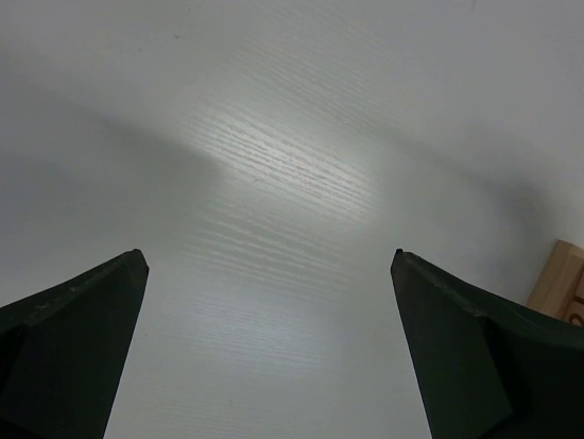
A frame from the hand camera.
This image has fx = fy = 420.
The spot at pixel (310,156) is how far from the camera?
A) 129.9 centimetres
B) 46.0 centimetres
C) 27.3 centimetres
D) 77.3 centimetres
C)
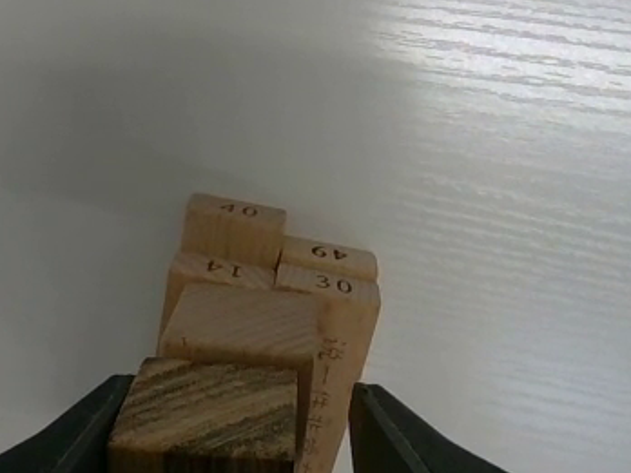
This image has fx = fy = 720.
The spot at pixel (78,95) is how far from the camera?
A) 17.6 centimetres
B) 9.2 centimetres
A)
